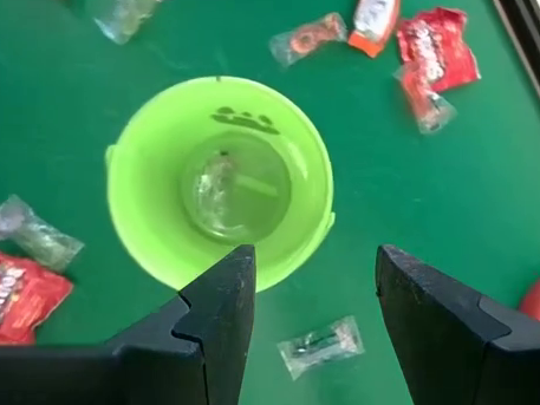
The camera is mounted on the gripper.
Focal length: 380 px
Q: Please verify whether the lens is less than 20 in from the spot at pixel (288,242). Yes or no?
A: yes
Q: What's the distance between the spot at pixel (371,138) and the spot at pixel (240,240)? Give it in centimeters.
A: 16.1 cm
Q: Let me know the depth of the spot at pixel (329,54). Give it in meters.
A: 0.368 m
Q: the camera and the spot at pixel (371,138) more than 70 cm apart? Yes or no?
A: no
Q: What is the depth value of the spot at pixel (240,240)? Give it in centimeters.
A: 36.6 cm
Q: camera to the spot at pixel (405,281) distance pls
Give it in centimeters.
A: 8.3 cm
